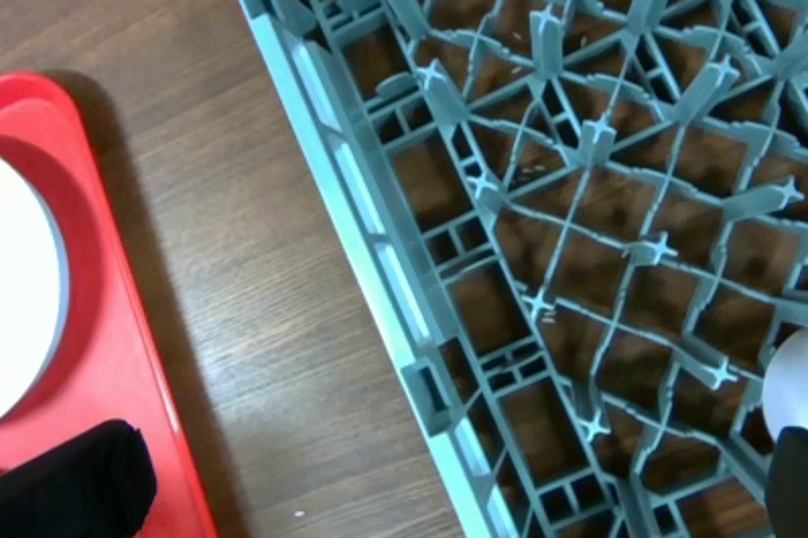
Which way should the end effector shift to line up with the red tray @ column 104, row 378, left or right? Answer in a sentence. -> In this image, the red tray @ column 104, row 378 sits on the gripper's left.
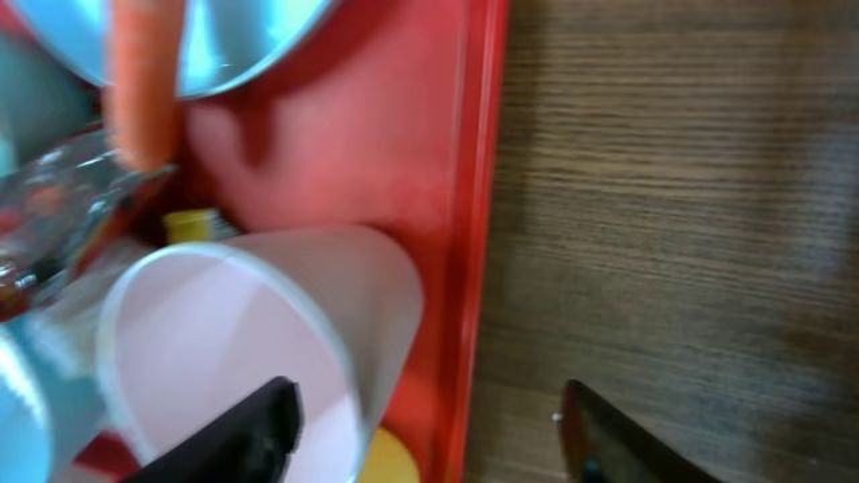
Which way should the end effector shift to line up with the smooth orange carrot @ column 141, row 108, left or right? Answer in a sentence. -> In this image, the smooth orange carrot @ column 141, row 108 sits on the gripper's left.
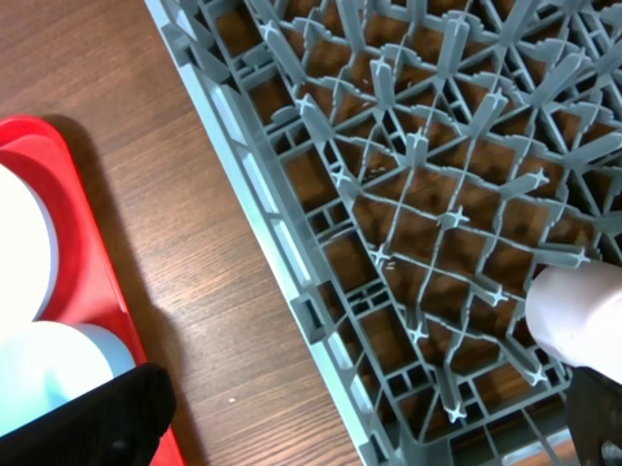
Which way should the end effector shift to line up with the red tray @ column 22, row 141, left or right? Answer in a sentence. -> In this image, the red tray @ column 22, row 141 sits on the gripper's left.
